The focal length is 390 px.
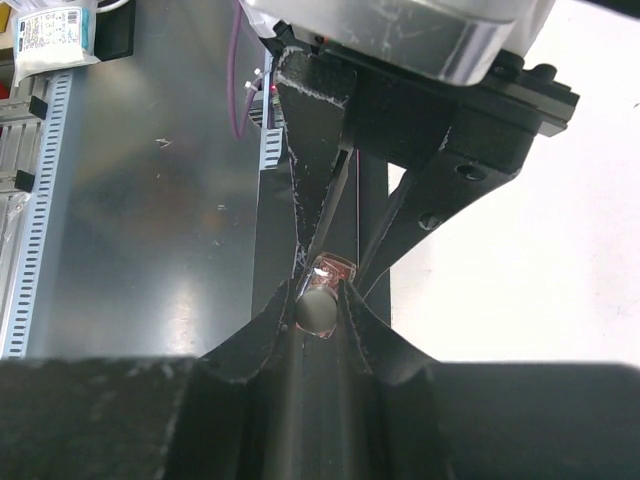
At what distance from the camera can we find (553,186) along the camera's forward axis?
0.42m

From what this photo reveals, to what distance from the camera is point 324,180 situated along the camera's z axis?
5.64 inches

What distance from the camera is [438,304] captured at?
0.43 metres

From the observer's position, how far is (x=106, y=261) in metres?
0.53

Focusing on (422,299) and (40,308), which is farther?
(40,308)

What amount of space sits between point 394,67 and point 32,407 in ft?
0.34

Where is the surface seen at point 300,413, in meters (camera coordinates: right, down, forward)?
(-0.023, 0.184, 0.426)

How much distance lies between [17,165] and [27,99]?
106mm

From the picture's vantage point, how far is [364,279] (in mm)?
172

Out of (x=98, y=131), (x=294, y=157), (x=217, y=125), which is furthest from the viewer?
(x=98, y=131)

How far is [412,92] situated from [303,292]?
7.8cm

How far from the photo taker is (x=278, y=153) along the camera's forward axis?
50.7 cm

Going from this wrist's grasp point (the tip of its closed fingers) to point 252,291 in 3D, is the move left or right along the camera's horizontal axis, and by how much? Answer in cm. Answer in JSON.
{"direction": "left", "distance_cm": 8.2}

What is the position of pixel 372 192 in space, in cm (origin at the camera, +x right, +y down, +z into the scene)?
(6.2, -6.4, 47.1)

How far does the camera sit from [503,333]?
40.7 cm

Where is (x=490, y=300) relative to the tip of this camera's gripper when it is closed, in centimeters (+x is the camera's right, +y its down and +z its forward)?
(18.3, 4.2, 26.7)

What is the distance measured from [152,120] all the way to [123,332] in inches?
11.89

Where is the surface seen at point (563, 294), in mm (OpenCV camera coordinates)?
(251, 51, 401)

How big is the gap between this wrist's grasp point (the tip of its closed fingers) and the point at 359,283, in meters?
0.03

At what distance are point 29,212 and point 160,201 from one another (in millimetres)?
227

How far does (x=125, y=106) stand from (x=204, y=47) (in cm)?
14.8

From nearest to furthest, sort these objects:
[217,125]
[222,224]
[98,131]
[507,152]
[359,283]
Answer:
[507,152] → [359,283] → [222,224] → [217,125] → [98,131]

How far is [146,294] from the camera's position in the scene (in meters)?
0.51

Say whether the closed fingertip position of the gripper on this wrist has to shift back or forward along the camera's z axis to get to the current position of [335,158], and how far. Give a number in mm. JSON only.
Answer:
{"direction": "back", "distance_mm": 19}

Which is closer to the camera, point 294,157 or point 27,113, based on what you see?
point 294,157

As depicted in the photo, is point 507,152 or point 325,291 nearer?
point 507,152

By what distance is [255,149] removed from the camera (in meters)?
0.52
